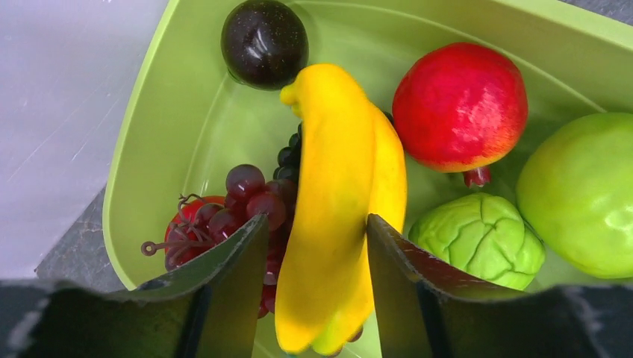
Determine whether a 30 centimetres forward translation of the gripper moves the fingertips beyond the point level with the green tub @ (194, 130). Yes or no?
yes
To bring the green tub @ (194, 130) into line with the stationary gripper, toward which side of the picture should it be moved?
right
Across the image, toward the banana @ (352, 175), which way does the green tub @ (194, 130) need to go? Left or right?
right
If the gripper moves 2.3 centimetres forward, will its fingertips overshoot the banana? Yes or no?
yes
